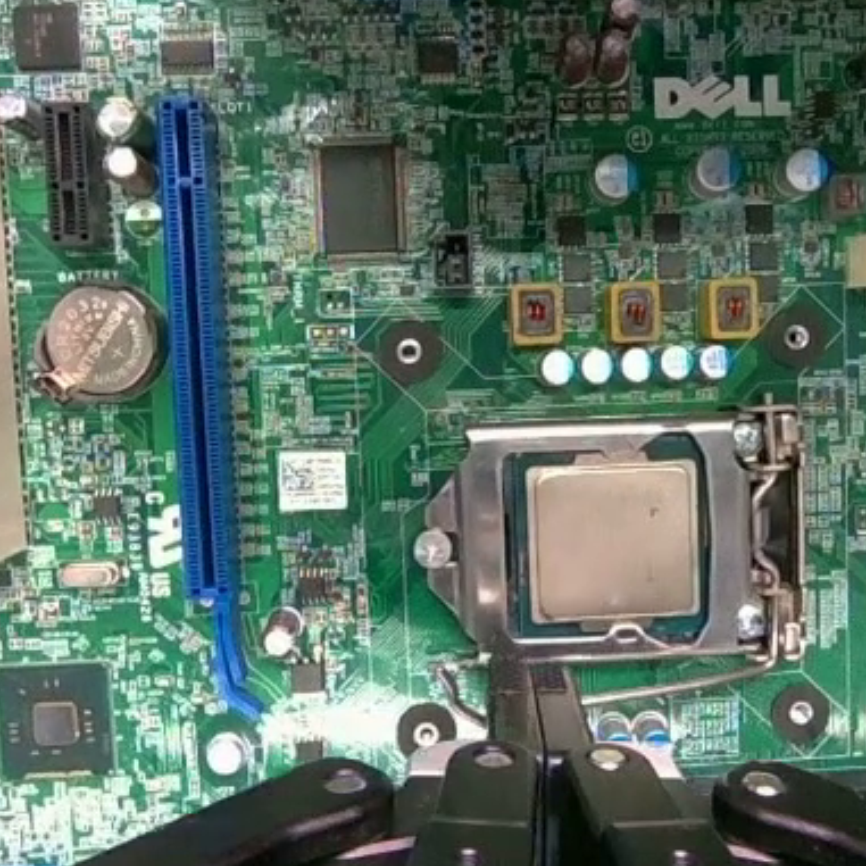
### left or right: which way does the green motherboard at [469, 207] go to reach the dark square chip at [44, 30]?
Left

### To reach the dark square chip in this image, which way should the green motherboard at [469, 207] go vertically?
Up

